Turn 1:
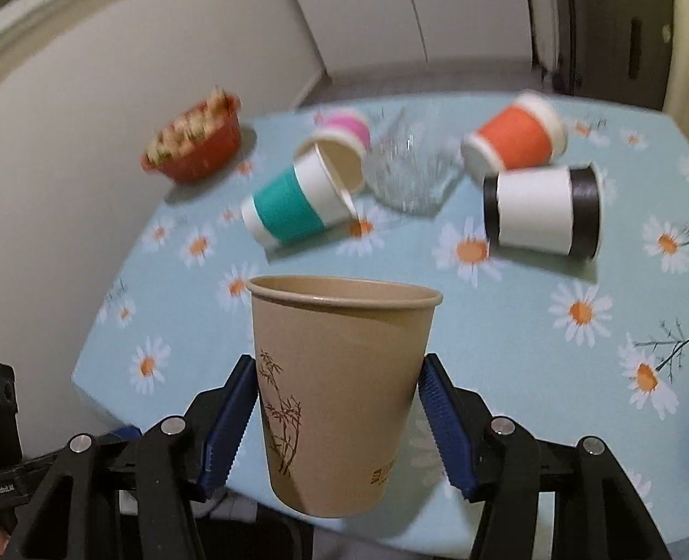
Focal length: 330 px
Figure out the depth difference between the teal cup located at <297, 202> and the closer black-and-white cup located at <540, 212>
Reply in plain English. Something like 0.078m.
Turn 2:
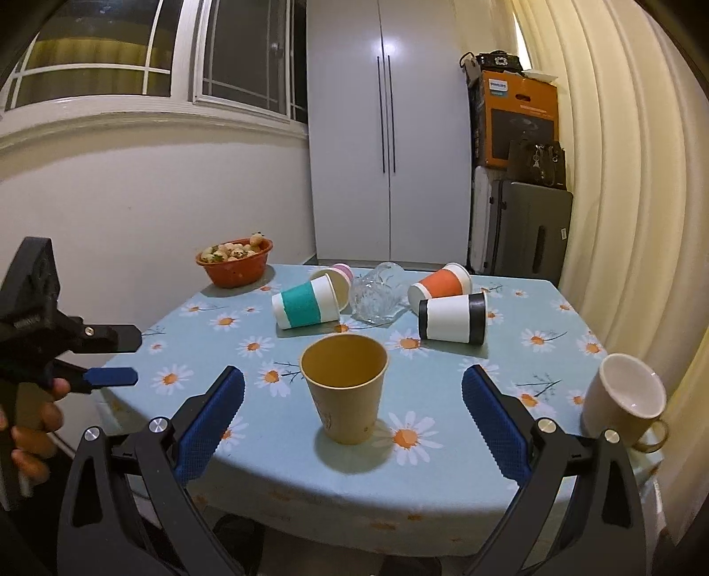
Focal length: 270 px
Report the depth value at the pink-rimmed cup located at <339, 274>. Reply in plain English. Somewhere near 0.429m.
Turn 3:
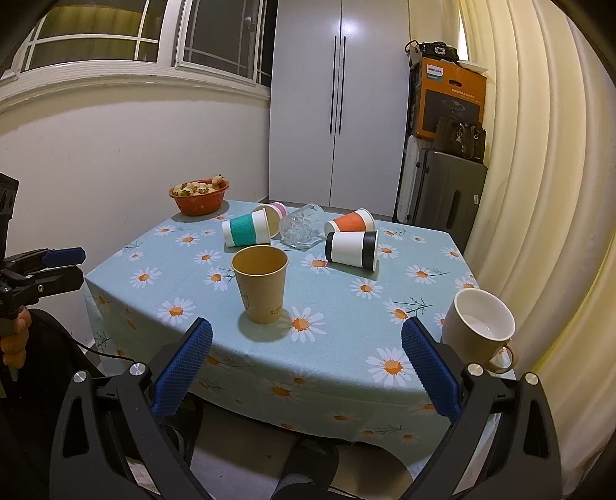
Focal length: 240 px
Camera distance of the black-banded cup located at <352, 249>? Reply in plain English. I'd estimate 0.403m.
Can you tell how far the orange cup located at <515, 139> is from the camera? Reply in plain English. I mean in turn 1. Looks like 0.242m.
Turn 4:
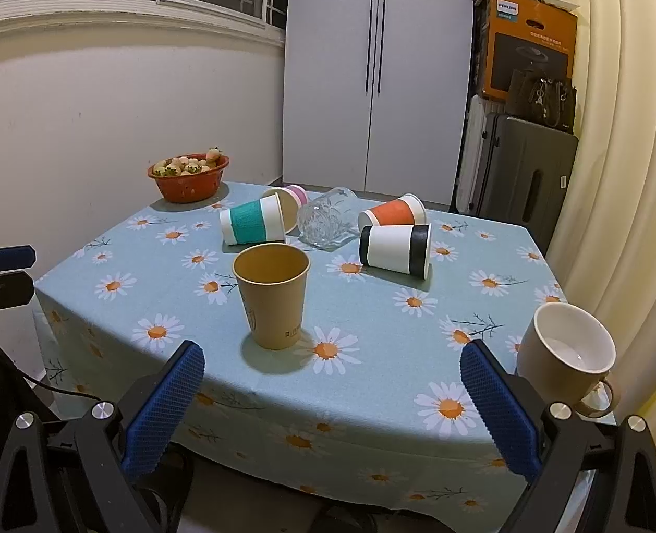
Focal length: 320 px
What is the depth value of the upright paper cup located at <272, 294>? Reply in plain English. Roughly 0.265m from the viewpoint.
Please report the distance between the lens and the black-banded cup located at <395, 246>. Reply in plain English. Roughly 0.402m.
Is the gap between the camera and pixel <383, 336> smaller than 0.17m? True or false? false
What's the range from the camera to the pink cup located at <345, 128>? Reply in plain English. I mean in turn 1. I'd say 0.308m.
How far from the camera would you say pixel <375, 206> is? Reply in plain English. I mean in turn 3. About 1.734m.
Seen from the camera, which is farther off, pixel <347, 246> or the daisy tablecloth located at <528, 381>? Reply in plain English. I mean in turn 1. Farther: pixel <347, 246>
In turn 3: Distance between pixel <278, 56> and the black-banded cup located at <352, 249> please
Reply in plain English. I'd say 1.768m.
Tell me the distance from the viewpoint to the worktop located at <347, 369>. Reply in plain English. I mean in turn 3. Somewhere near 0.248m.
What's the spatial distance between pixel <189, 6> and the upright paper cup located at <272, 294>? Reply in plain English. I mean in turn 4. About 1.139m, straight-line.
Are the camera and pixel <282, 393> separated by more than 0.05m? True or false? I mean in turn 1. true
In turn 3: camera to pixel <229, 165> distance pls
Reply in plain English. It's about 1.307m away.
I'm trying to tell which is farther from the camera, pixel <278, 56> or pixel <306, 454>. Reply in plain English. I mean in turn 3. The farther one is pixel <278, 56>.
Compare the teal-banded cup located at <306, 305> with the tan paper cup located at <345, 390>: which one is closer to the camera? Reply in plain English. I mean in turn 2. The tan paper cup, I think.
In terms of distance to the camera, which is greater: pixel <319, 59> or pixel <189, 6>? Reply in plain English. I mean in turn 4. It would be pixel <319, 59>.
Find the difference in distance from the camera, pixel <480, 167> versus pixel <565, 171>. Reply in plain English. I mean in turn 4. Depth difference is 0.310m.
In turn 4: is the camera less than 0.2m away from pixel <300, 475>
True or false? false
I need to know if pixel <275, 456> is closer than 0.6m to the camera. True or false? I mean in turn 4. true
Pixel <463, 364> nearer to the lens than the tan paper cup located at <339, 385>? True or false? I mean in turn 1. false
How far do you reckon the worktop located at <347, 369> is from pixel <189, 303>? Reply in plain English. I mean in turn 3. My estimate is 0.245m.
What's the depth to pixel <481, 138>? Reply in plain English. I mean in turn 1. The depth is 0.254m.
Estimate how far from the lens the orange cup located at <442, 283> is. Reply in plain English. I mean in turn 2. 0.410m, roughly.
